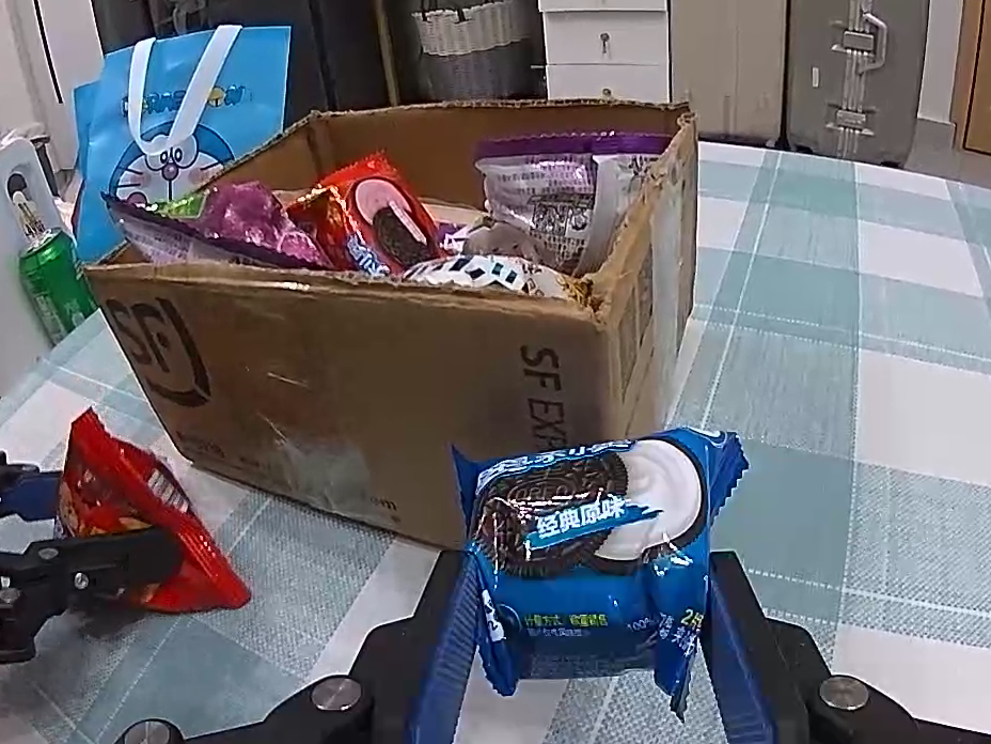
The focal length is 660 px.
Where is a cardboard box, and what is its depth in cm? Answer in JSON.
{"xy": [328, 390], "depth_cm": 17.4}
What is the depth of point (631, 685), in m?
0.177
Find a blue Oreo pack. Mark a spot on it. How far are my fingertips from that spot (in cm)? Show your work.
Where the fingertips would meet: at (593, 592), depth ≈ 12.9 cm
Blue Oreo pack: at (588, 545), depth ≈ 11.0 cm
Ahead = object depth - fingertip depth = 11.0 - 12.9 = -1.9 cm
Right of the fingertips ≈ -0.1 cm
Down from the fingertips ≈ -1.4 cm
Straight-line distance = √(ahead² + right² + down²) = √((-1.9)² + (-0.1)² + (-1.4)²) = 2.4 cm
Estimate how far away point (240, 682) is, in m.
0.177
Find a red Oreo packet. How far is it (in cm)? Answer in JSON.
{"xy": [114, 487], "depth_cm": 16.9}
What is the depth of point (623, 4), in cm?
145.4
